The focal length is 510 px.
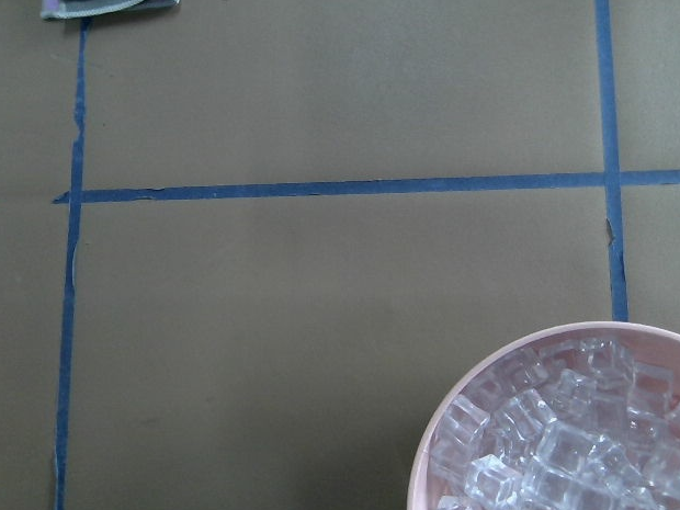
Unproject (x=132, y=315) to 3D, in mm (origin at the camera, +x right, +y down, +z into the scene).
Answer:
(-159, 46, 389)

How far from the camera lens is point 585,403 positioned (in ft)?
0.951

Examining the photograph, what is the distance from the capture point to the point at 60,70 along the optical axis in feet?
1.368

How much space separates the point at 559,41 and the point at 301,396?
0.322 m

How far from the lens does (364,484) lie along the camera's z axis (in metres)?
0.357

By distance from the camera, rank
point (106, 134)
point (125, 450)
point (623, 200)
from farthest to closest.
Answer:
point (106, 134) → point (125, 450) → point (623, 200)

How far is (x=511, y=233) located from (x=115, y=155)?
0.311 m

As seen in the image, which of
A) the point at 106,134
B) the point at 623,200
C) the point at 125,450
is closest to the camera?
the point at 623,200

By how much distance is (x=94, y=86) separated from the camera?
412mm

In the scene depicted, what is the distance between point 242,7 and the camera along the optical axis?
1.324 feet

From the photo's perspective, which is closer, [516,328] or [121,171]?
[516,328]

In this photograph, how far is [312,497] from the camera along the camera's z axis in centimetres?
36.0

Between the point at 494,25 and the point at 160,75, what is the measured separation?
26.2cm

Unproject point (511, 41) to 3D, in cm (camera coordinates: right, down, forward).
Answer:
(12.8, -15.9, 37.5)

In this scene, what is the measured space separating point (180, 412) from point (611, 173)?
0.357 metres

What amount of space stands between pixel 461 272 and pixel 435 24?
0.620 ft

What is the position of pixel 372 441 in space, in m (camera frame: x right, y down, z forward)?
(0.023, 0.132, 0.359)

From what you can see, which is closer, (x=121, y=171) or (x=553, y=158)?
(x=553, y=158)

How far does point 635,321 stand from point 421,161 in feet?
0.605

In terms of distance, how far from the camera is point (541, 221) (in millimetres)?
360

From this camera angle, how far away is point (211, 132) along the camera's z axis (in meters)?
0.397

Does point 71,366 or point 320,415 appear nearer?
point 320,415

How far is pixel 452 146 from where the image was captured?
1.223ft
